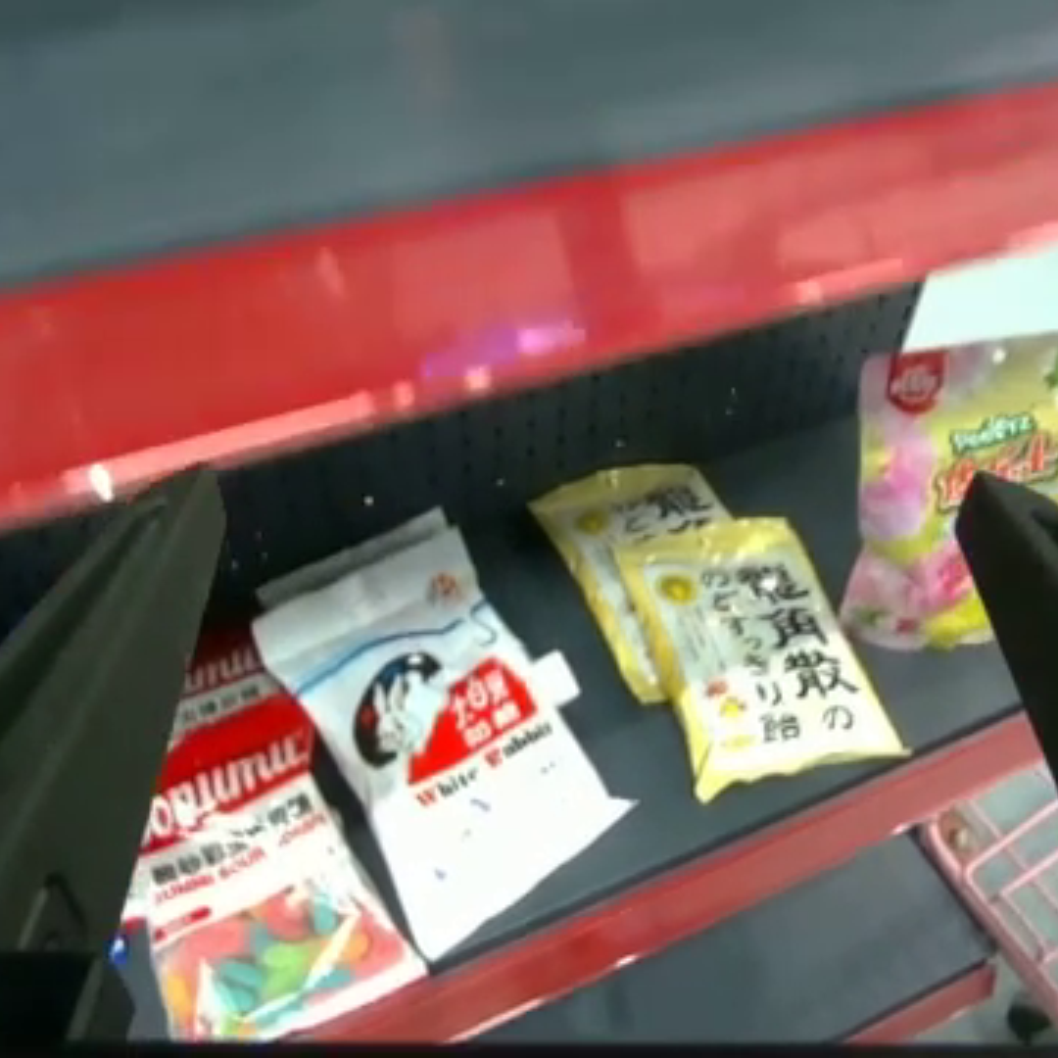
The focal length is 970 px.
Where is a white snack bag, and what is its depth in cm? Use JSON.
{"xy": [398, 659], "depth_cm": 56.9}
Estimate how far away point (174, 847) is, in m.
0.50
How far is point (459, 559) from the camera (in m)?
0.62
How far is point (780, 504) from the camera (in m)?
0.73
